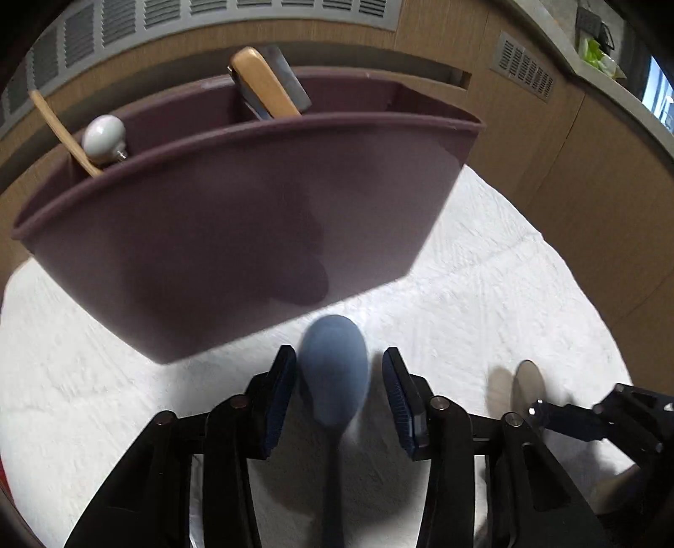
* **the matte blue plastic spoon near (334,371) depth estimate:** 12 cm
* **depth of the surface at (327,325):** 13 cm
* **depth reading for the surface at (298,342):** 13 cm
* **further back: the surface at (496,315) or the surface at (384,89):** the surface at (496,315)
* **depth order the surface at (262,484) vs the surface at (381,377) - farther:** the surface at (381,377)
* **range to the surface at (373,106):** 13 cm
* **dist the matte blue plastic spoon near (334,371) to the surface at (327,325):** 3 cm
